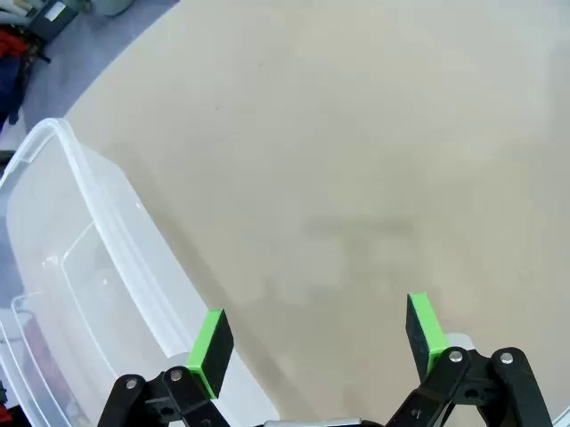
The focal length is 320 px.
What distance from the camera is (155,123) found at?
29.8 centimetres

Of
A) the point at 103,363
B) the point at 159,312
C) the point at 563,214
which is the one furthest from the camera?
the point at 103,363

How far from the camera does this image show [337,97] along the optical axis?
25.8 centimetres

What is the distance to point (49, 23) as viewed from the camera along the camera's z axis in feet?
5.42

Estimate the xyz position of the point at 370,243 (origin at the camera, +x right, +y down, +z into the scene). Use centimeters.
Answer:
(6.6, 1.9, 24.0)

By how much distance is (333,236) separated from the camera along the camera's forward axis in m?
0.25

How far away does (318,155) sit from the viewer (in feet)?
0.84

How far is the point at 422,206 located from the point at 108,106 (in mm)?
342

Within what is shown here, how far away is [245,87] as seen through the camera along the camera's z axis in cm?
27.8

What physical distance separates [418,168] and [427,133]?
31 mm

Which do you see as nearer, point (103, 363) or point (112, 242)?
point (112, 242)

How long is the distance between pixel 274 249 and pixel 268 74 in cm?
15.7

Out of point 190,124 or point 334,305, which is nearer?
point 334,305

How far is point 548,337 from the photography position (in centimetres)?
19.5

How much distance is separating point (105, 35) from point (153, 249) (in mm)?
2100

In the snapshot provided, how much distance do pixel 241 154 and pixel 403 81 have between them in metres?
0.15

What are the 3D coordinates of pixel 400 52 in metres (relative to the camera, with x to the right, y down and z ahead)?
(0.103, -0.148, 0.250)

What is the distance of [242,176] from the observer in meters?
0.27

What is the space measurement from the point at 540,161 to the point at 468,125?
7.5 centimetres

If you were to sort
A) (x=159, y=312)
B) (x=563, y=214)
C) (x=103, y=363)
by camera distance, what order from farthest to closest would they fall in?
(x=103, y=363), (x=563, y=214), (x=159, y=312)

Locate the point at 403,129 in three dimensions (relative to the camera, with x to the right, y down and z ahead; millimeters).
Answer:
(96, -72, 243)

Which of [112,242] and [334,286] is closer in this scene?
[112,242]

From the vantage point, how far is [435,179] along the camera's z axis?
0.23m
